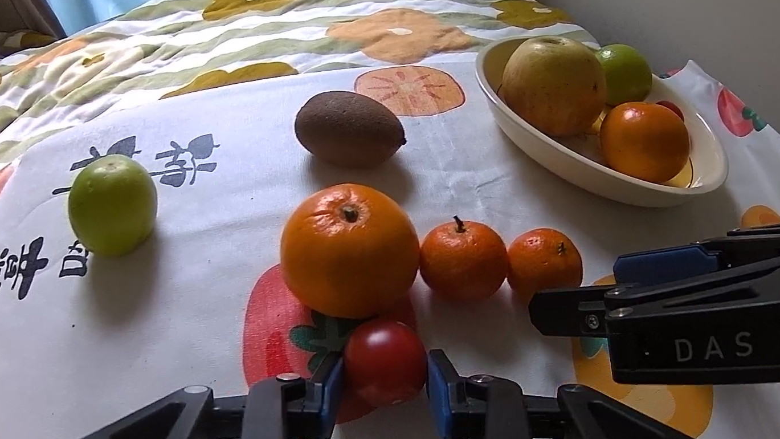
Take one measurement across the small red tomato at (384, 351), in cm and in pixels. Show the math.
Actual span ~ 3.0 cm
Endpoints: (381, 319), (391, 404)
Span in pixels = sqrt((391 - 381)**2 + (404 - 319)**2) = 86 px
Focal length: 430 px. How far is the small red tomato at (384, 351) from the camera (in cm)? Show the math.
Depth = focal length * actual span / span in pixels = 430 * 3.0 / 86 = 15.0 cm
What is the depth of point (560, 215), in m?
0.227
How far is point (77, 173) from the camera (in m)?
0.241
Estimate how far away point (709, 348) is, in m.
0.079
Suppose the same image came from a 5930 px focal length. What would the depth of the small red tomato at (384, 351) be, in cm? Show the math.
Depth = focal length * actual span / span in pixels = 5930 * 3.0 / 86 = 206.9 cm
